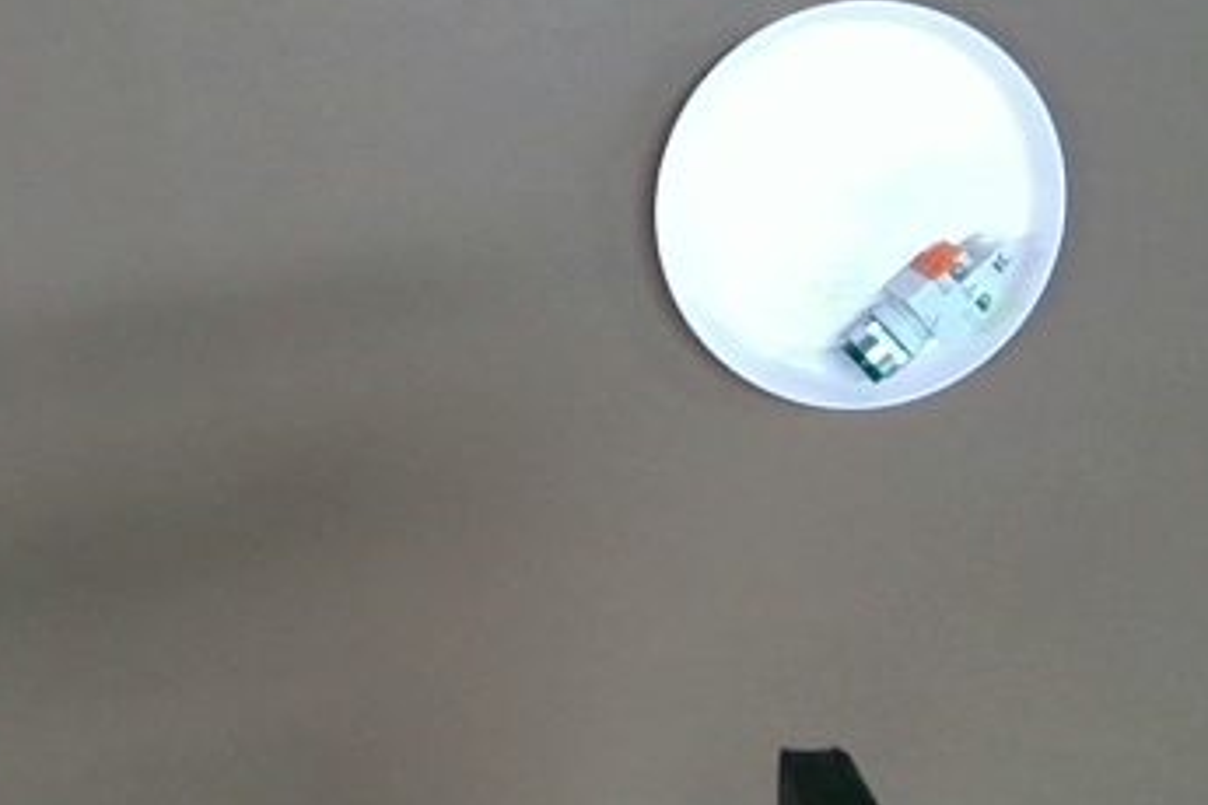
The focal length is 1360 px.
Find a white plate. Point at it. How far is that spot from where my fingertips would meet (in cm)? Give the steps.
Where the fingertips would meet: pixel (381, 778), depth: about 16.4 cm
White plate: pixel (863, 131), depth: about 61.7 cm
Ahead = object depth - fingertip depth = 61.7 - 16.4 = 45.3 cm
Right of the fingertips: about 18.9 cm
Down from the fingertips: about -13.0 cm
Distance = sqrt(ahead^2 + right^2 + down^2) = sqrt(45.3^2 + 18.9^2 + (-13.0)^2) = 50.8 cm
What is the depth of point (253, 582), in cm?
65.6
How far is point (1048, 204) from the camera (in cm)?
61.4
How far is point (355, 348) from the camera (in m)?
0.637
